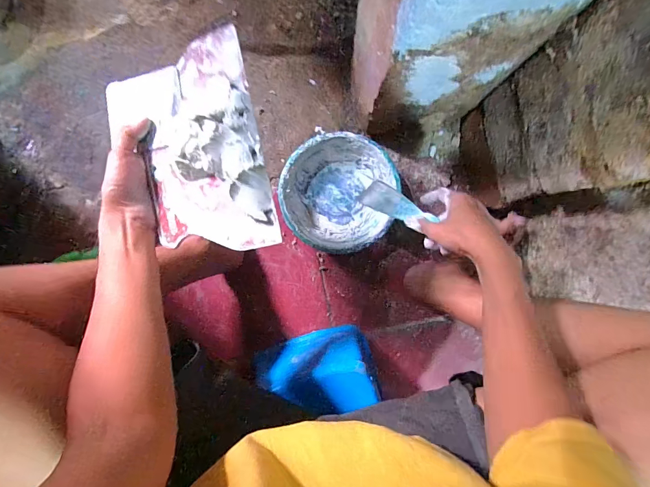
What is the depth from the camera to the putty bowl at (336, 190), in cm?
64.8
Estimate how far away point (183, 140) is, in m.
0.368
